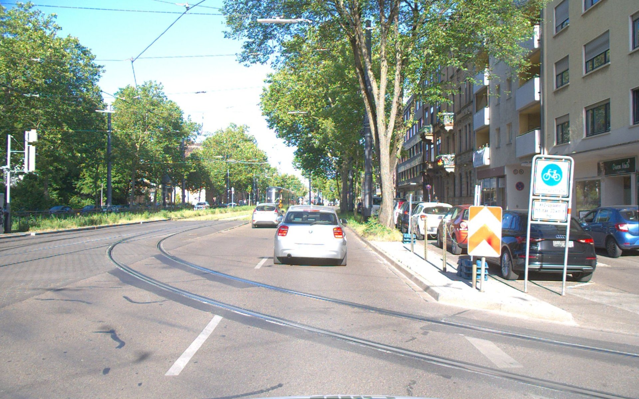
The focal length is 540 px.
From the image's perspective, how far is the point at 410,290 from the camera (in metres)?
8.99

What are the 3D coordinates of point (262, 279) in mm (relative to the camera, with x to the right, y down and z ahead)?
(-1168, 1487, 10045)

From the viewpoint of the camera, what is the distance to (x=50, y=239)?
68.7 feet

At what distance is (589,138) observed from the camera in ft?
80.2

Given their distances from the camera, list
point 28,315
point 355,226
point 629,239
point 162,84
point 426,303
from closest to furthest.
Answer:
point 28,315 → point 426,303 → point 629,239 → point 355,226 → point 162,84

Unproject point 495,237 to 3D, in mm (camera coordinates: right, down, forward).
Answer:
(2720, 621, 8563)

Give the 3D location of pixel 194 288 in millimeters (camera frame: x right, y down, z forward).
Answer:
(-2240, 1502, 9215)

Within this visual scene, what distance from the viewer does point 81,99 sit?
47.2 meters

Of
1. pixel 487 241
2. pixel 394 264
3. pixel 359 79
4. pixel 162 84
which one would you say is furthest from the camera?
pixel 162 84

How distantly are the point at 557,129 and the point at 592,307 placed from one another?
73.6 feet

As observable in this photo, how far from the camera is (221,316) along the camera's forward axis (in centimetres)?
692

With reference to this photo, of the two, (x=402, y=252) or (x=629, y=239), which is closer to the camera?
(x=402, y=252)

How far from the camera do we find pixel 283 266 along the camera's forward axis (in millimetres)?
12167

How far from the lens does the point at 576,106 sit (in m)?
25.8

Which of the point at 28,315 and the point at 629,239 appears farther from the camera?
the point at 629,239

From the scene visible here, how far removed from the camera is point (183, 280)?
995cm

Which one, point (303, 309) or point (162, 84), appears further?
point (162, 84)

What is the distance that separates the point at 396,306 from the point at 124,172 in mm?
73554

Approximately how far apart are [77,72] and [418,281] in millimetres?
48988

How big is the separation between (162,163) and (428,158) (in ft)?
120

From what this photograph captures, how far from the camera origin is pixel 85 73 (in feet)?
167

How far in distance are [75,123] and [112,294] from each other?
5026 centimetres

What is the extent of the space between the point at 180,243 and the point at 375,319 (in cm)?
1253
